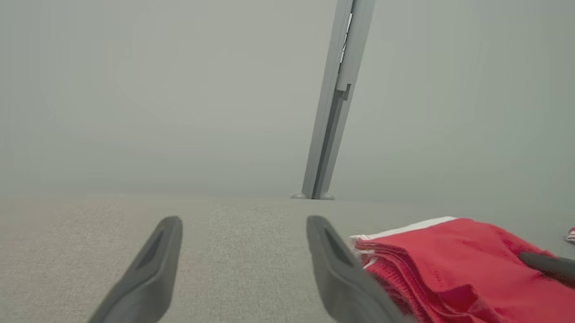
Who's closer to the camera, the spot at (496, 86) or the garment at (467, 292)?
The garment at (467, 292)

Who's closer to the camera, the spot at (162, 299) or the spot at (36, 300)?
The spot at (162, 299)

Who's closer to the camera, the spot at (275, 165) or the spot at (126, 16)?
The spot at (126, 16)

Who's closer to the camera, the spot at (321, 8) or the spot at (450, 103)?
The spot at (321, 8)

How far is it from the spot at (162, 299) over to the garment at (467, 292)? [centimetres]
Approximately 22.0 cm

